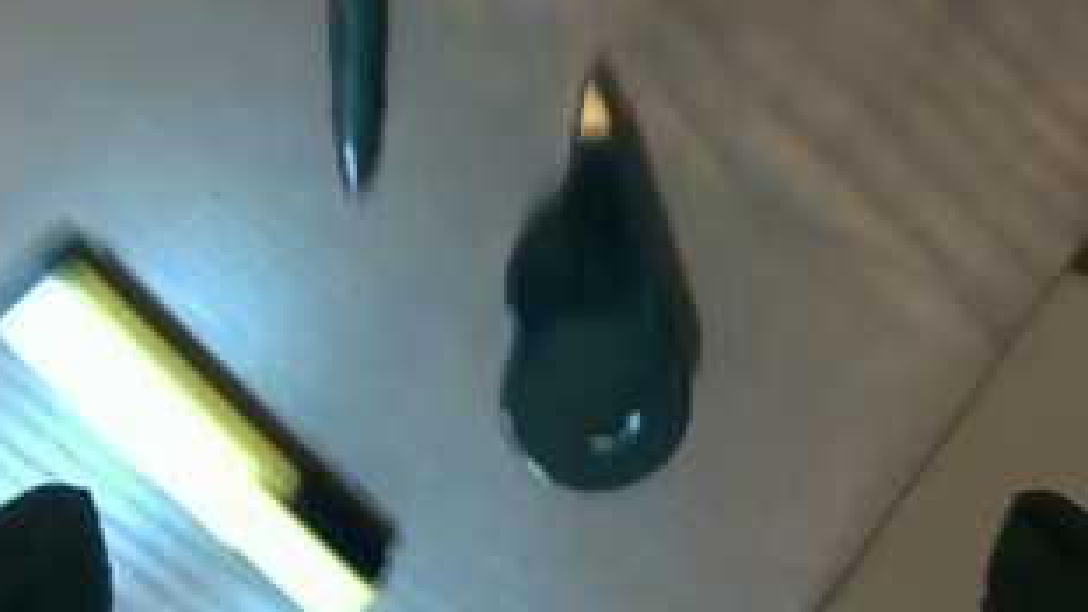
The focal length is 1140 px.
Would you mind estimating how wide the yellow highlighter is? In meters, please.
0.028 meters.
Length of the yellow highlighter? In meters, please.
0.115 meters.
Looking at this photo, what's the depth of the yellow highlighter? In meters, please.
0.269 meters.
